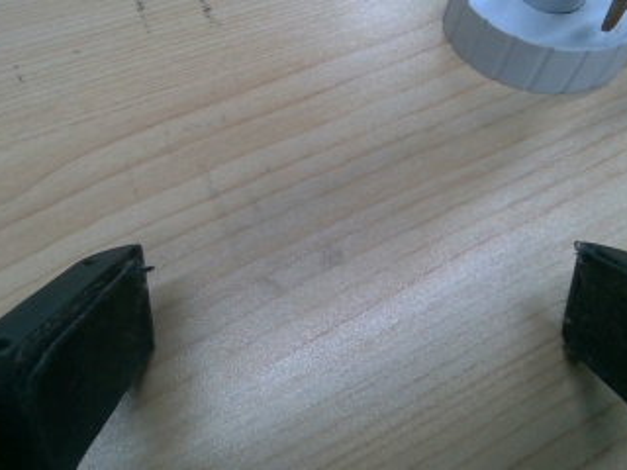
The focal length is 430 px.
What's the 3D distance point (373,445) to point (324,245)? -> 4.6cm
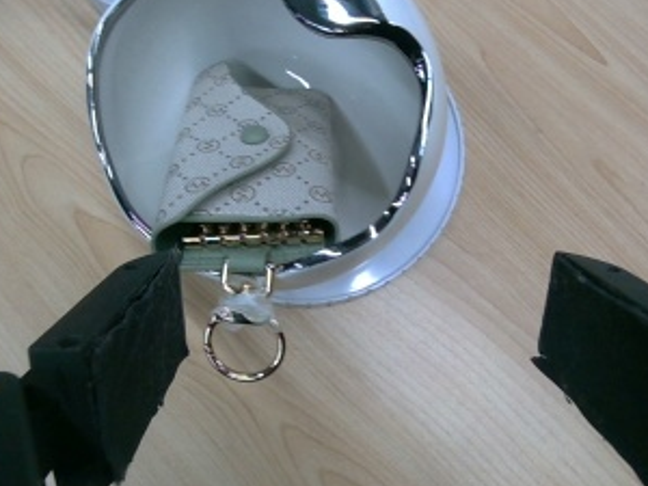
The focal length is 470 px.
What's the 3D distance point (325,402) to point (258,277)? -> 10.1cm
